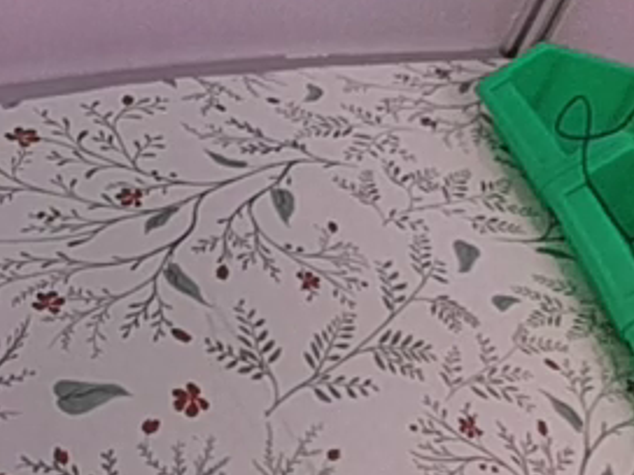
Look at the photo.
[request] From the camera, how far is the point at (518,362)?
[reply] 434 millimeters.
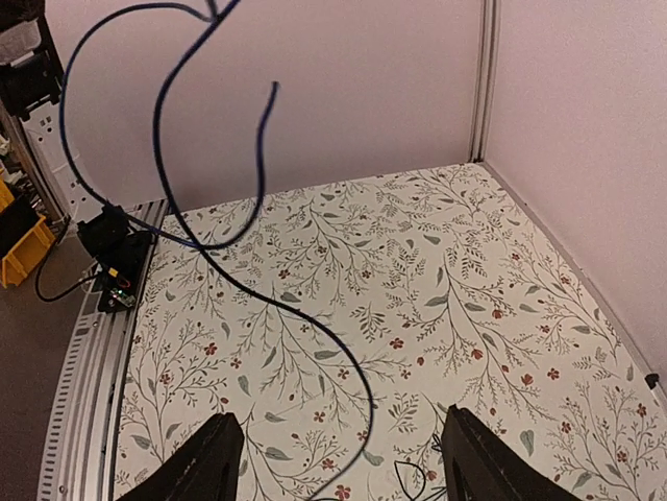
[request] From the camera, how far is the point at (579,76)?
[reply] 415 millimeters.
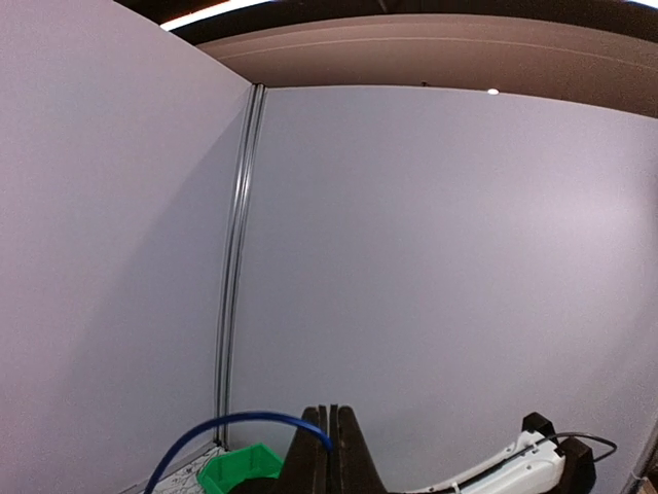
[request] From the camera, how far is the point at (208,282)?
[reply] 770 millimeters.
